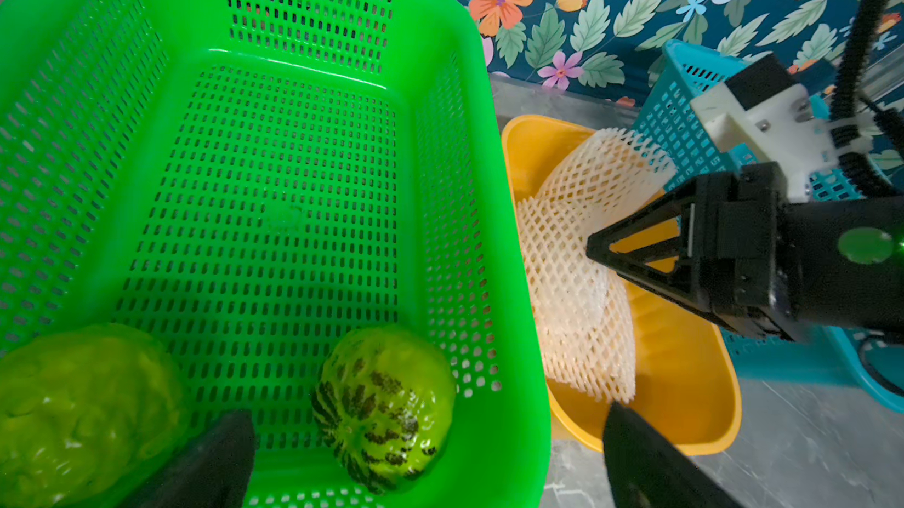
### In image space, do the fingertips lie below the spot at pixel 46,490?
no

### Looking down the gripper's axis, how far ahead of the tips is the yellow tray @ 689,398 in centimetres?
12.0

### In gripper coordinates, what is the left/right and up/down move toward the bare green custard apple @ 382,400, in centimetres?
left: 2.4, down: 5.6

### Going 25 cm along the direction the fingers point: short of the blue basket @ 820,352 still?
no

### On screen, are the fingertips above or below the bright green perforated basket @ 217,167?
below

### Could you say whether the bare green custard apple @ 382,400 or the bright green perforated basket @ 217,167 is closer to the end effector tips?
bare green custard apple

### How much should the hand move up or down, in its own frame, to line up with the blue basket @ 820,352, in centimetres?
down: 10.7

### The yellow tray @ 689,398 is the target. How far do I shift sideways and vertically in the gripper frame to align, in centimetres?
right: 18.4, down: 14.1

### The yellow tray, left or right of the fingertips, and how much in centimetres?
right: 18.4

